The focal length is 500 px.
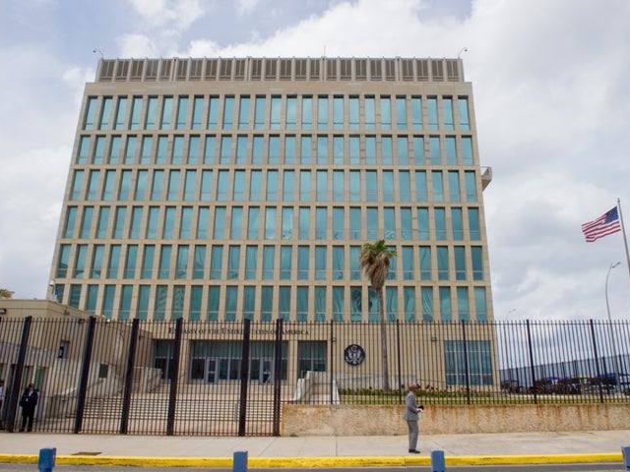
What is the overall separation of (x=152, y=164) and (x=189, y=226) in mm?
7630

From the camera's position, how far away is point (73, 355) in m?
30.3

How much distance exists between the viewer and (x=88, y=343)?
15.4 metres

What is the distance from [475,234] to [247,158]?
912 inches

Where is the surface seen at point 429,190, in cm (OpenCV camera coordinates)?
(1100, -439, 4734)

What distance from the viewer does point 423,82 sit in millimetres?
51266

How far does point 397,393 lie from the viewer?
1855 cm

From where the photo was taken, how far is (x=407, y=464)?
11025 millimetres

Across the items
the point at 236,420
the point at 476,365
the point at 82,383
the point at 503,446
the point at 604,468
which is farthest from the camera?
the point at 476,365

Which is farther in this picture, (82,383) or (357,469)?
(82,383)

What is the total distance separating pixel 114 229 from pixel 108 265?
351 cm

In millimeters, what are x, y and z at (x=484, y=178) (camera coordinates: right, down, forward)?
(17429, -5912, 50501)

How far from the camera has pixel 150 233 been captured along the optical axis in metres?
47.2

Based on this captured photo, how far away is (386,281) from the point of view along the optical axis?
4490 cm

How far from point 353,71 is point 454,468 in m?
47.0

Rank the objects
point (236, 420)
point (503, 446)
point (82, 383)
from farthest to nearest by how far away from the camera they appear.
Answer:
point (236, 420), point (82, 383), point (503, 446)

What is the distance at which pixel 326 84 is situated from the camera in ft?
168

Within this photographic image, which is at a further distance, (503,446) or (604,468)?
(503,446)

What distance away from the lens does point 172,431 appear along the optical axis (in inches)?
600

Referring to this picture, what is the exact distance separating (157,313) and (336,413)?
33.3 metres

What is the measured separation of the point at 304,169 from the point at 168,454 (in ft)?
127

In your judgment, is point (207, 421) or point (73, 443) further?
point (207, 421)

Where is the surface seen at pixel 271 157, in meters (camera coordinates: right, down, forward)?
(-4.32, -7.74, 49.23)
